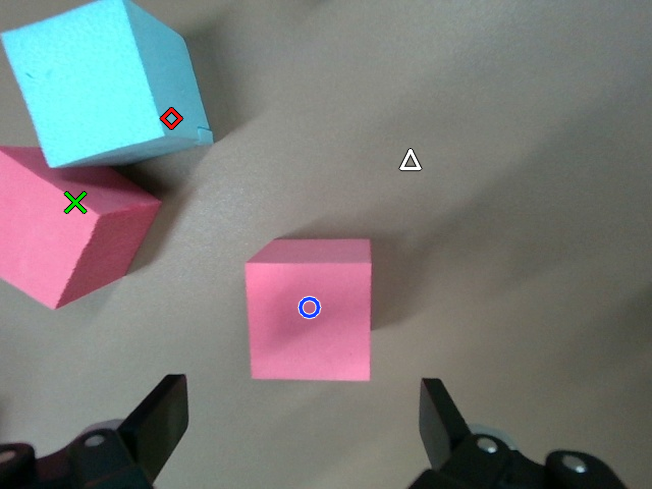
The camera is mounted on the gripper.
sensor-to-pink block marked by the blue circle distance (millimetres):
188
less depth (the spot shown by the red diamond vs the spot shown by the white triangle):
spot shown by the red diamond
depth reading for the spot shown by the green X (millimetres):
186
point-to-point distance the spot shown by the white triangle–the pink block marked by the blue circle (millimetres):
104
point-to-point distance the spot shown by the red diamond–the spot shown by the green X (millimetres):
61
